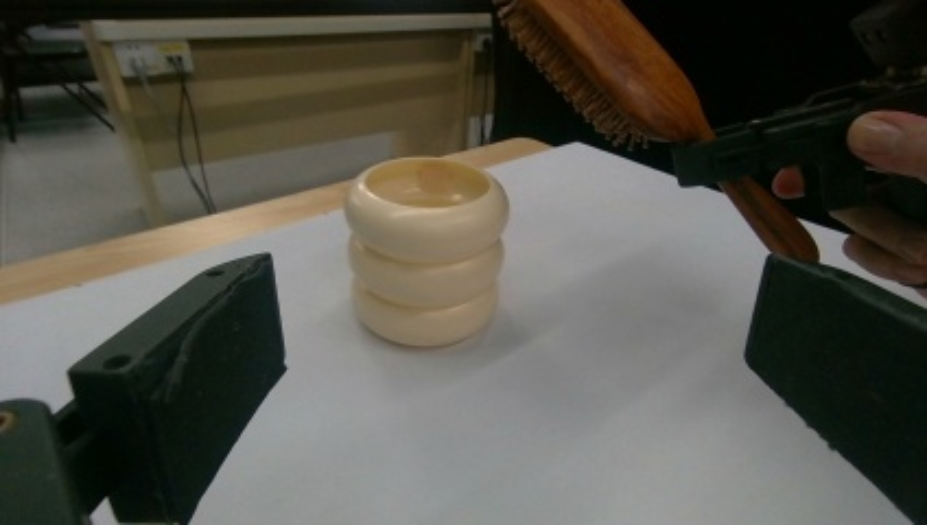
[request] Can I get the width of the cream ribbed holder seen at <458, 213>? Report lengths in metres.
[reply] approximately 0.099 metres
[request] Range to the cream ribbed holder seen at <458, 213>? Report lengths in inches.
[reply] approximately 10.5 inches
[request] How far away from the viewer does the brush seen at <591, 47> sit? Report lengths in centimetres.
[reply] approximately 23.7 centimetres
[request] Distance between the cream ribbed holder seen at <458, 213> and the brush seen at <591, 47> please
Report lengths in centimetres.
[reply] approximately 10.9 centimetres
